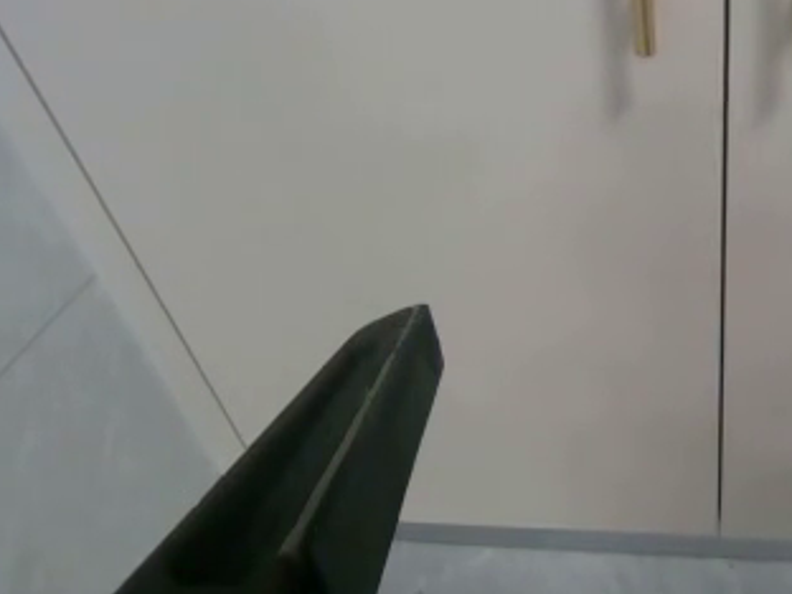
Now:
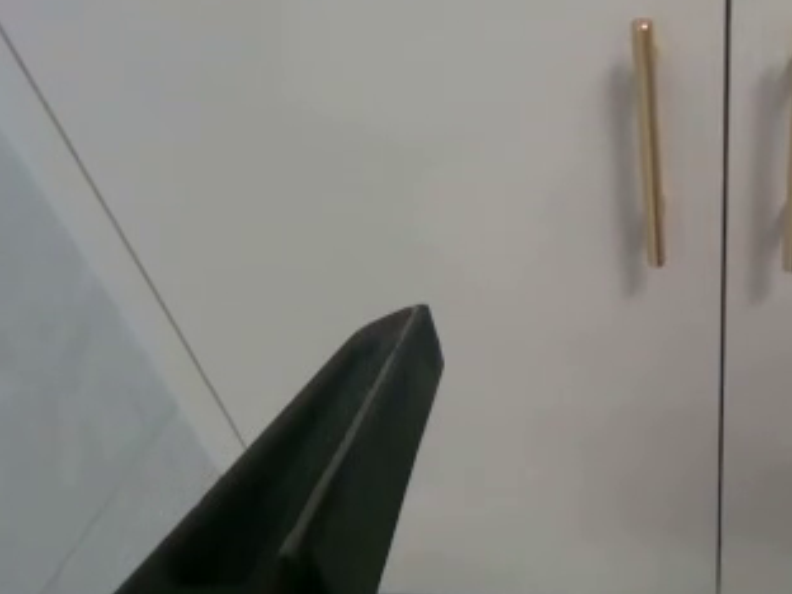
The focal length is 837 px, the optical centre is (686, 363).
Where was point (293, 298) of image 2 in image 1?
[215, 123]
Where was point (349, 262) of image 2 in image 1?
[278, 71]
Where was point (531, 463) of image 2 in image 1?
[504, 345]
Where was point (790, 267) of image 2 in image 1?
out of view
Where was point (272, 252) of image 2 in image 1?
[187, 59]
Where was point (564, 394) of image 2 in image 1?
[539, 252]
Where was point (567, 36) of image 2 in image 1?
out of view
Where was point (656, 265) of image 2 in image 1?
[643, 59]
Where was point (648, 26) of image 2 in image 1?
out of view
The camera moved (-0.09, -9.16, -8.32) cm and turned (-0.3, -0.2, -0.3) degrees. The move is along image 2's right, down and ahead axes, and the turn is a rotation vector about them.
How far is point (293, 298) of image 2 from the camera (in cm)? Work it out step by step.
Match in image 1: (215, 123)
Lens distortion: small
Without the rotation = (215, 123) rotated by (0.3, 0.2, 0.3) degrees = (219, 116)
Parallax in y = 116 - 298 = -182 px
Pixels from centre = 116 - 363 = -247 px
Depth = (focal length * move down - pixels from centre * move ahead) / parallax = (837 * (-9.16) - (-247) * (-8.32)) / (-182) = (-7666.92 - 2055.04) / (-182) = -9721.96 / (-182) = 53.4 cm
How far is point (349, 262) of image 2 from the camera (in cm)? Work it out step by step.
Match in image 1: (278, 71)
Lens distortion: small
Without the rotation = (278, 71) rotated by (0.3, 0.2, 0.3) degrees = (282, 64)
Parallax in y = 64 - 262 = -198 px
Pixels from centre = 64 - 363 = -299 px
Depth = (focal length * move down - pixels from centre * move ahead) / parallax = (837 * (-9.16) - (-299) * (-8.32)) / (-198) = (-7666.92 - 2487.68) / (-198) = -10154.6 / (-198) = 51.3 cm
